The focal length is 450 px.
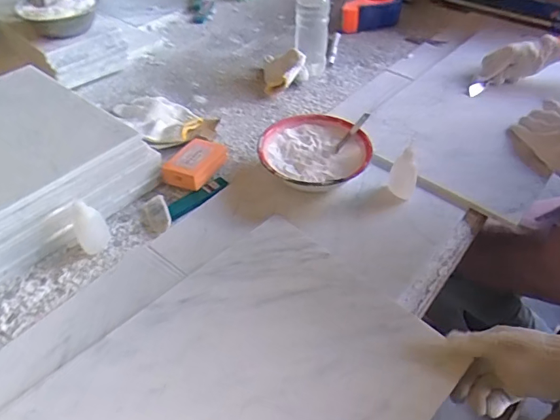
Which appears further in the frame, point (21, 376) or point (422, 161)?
point (422, 161)

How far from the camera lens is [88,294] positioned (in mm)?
561

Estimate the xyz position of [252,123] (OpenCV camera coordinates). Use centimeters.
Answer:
(-4.9, -15.7, 82.1)

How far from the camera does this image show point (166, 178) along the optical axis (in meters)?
0.695

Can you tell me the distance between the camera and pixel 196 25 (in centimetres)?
109.2

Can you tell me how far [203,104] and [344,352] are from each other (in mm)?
562

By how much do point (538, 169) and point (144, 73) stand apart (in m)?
0.759

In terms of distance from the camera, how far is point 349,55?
99.6cm

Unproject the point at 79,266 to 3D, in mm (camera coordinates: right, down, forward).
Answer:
(-260, 73, 598)

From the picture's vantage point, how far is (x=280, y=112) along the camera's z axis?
2.748 ft

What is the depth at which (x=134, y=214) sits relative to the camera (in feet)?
2.170

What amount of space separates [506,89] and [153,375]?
0.784 m

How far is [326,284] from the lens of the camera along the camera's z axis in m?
0.544

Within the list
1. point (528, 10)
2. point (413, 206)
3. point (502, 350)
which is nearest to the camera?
point (502, 350)

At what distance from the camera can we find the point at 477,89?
83.3 cm

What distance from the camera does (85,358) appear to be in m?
0.488

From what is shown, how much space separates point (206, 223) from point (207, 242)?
0.030 meters

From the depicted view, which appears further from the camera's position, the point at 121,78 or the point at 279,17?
the point at 279,17

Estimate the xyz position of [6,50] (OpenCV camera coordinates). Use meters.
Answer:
(-0.553, -0.323, 0.939)

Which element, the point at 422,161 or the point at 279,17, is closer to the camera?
the point at 422,161

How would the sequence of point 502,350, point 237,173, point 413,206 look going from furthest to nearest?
point 237,173, point 413,206, point 502,350

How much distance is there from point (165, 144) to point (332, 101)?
0.325 meters

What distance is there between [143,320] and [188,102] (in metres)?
0.480
